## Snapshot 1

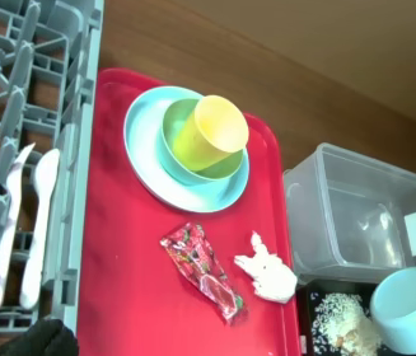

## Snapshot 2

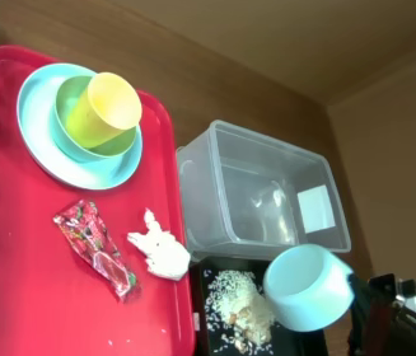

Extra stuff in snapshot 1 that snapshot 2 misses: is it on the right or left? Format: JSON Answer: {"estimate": "left"}
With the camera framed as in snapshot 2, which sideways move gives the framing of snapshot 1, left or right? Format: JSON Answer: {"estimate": "left"}
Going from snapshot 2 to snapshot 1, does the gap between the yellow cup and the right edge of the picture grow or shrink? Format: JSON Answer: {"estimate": "shrink"}
